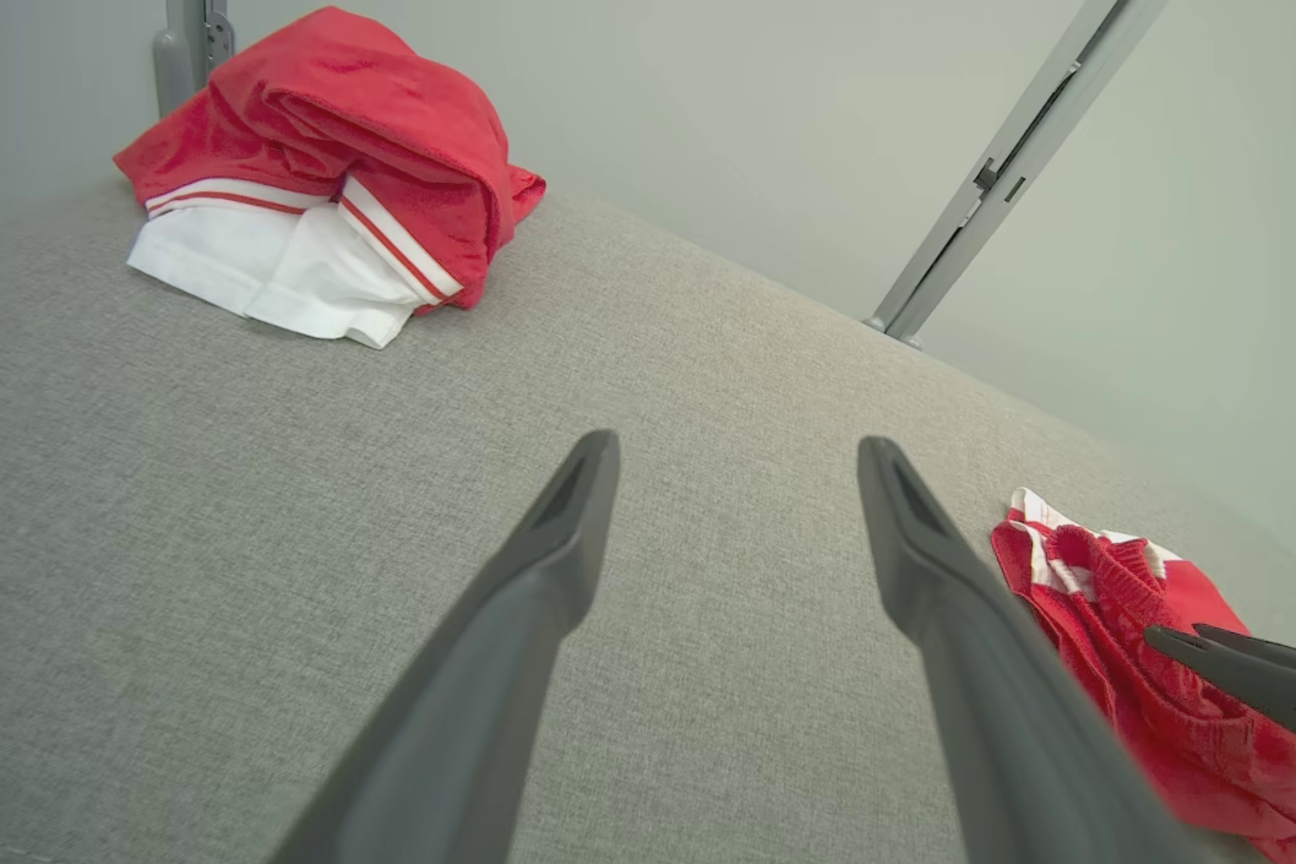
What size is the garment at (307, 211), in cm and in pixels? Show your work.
Physical span ≈ 13.8 cm
Edges: (246, 314), (407, 46)
Span in the image = √((407 − 246)² + (314 − 46)²) = 313 px
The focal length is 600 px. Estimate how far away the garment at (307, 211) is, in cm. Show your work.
Depth = focal length × physical span / span in the image = 600 × 13.8 / 313 = 26.5 cm
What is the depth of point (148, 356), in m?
0.227
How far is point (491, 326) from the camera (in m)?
0.313
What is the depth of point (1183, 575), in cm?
32.5
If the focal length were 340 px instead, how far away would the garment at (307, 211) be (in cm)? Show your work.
Depth = focal length × physical span / span in the image = 340 × 13.8 / 313 = 15.0 cm
